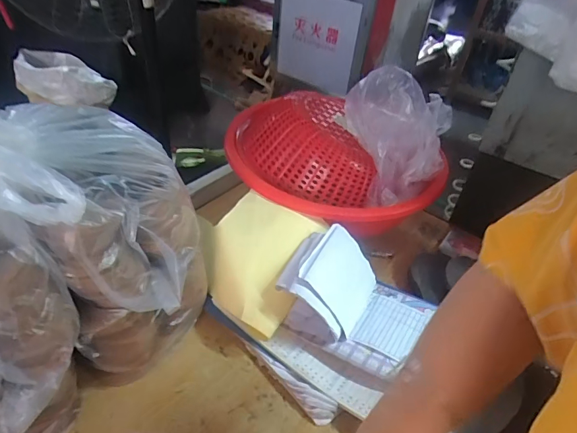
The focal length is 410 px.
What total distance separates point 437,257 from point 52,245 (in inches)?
23.38

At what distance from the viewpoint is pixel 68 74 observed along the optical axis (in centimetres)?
165.3

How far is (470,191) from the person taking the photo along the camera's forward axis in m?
0.802

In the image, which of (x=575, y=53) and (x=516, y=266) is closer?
(x=516, y=266)

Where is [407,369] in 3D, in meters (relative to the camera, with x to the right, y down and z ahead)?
(0.090, 0.115, 0.311)

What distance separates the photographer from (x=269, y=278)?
622mm

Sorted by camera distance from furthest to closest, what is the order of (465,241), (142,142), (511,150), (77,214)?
(465,241) > (511,150) > (142,142) > (77,214)

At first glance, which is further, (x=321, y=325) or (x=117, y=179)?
(x=321, y=325)

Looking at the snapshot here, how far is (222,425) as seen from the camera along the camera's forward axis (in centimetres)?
50.0

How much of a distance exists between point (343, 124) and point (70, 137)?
45.9 centimetres

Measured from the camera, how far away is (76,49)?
1821 millimetres

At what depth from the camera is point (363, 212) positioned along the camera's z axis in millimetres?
627

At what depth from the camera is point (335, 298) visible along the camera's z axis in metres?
0.630

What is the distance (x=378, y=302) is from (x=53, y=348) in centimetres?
41.4

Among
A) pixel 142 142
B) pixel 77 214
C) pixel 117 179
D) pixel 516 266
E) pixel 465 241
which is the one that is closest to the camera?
pixel 516 266

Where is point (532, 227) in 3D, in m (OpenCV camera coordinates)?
(0.174, 0.008, 0.293)

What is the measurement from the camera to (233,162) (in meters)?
0.700

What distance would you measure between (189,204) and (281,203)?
16.7cm

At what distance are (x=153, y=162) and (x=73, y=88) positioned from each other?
147.2cm

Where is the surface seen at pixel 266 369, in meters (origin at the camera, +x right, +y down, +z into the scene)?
(-0.029, 0.207, 0.555)

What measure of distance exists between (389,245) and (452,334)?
46.5cm

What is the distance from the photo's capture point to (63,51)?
6.037 feet

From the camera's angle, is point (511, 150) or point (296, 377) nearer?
point (296, 377)
